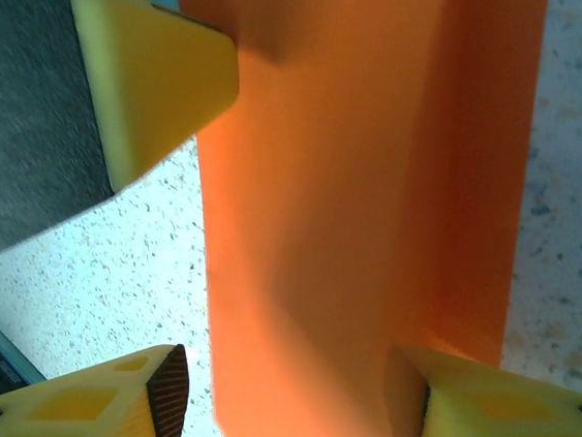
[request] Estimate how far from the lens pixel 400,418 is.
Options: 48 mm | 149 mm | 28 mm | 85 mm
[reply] 85 mm
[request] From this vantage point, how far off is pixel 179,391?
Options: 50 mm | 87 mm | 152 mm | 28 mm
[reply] 87 mm
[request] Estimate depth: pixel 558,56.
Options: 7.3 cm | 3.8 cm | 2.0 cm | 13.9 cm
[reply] 7.3 cm
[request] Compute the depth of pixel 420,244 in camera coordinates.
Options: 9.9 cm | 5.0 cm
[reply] 9.9 cm
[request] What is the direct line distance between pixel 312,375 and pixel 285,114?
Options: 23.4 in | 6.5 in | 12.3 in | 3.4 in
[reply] 3.4 in
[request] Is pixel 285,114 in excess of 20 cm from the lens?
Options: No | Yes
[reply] No
